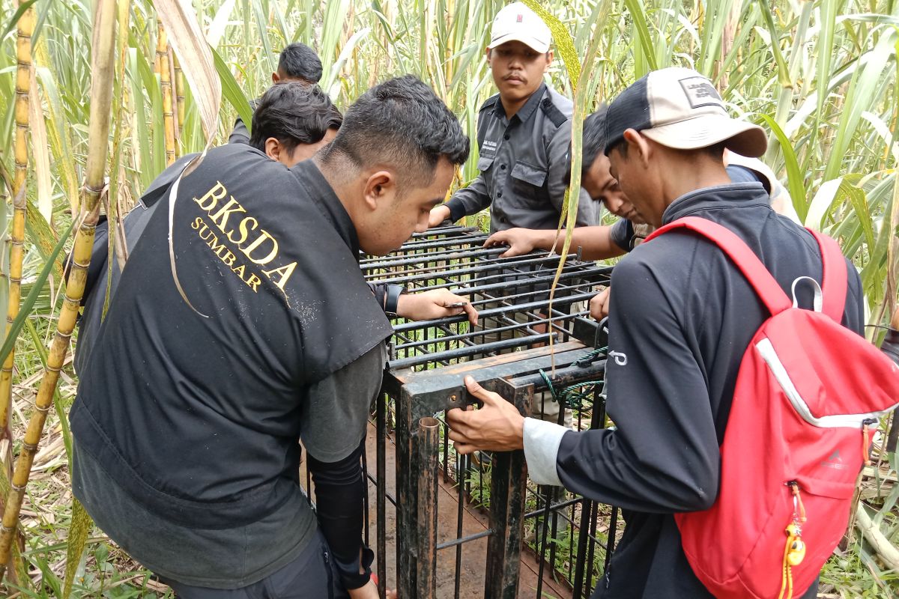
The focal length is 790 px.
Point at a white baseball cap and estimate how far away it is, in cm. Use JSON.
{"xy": [679, 115], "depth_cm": 127.2}
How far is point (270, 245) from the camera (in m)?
1.271
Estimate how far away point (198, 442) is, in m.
1.291
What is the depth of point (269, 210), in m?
1.289
